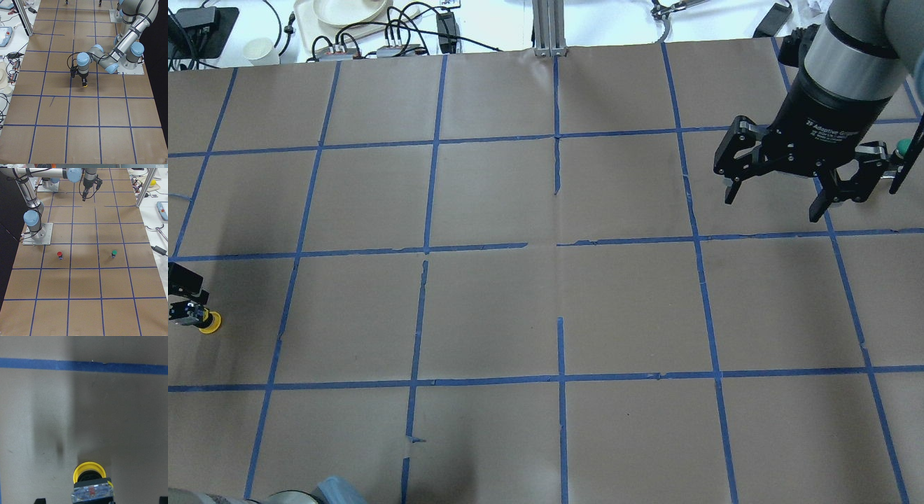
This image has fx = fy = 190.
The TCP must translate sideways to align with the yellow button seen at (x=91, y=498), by 0.8 cm left.
